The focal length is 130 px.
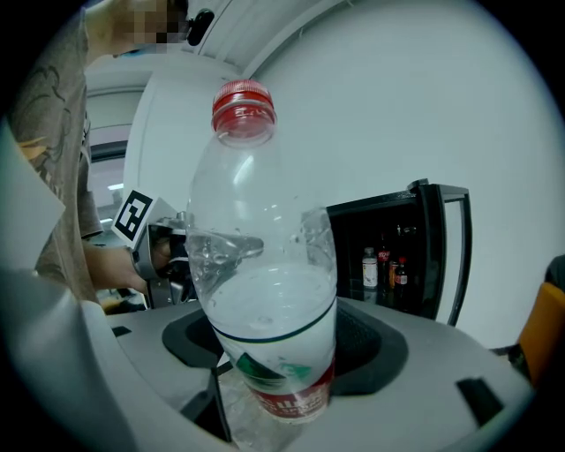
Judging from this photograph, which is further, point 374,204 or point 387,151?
point 387,151

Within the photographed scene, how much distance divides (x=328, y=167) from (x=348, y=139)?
19.5cm

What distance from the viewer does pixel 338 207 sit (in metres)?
0.384

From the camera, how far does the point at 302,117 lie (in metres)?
0.805

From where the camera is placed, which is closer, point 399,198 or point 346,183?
point 399,198

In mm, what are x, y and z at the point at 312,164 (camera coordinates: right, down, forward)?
(188, -401, 812)

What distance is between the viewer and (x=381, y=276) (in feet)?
1.682

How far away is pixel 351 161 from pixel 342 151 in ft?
0.267

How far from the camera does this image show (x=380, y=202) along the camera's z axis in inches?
11.76

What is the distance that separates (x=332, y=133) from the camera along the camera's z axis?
2.255ft

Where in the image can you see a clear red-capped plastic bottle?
(266,292)

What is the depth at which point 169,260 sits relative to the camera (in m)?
0.156

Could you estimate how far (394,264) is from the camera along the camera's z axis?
0.448m

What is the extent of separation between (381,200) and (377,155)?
1.465ft

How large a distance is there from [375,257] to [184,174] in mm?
994

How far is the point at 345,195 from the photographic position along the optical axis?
0.696m

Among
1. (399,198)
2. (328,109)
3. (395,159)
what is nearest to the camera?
(399,198)

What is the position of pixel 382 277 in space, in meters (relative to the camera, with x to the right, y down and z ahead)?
(0.459, 0.237, 0.510)
